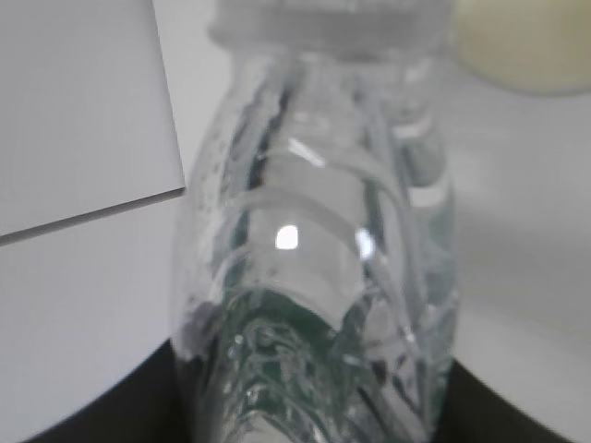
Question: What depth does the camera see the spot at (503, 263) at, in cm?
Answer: Around 21.7 cm.

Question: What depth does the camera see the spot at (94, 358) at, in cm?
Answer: Around 40.6 cm.

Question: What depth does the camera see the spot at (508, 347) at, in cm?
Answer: Around 22.8 cm.

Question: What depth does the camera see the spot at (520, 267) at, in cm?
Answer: Around 21.2 cm.

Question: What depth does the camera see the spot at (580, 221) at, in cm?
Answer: Around 18.7 cm.

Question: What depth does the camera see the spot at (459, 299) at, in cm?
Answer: Around 24.1 cm.

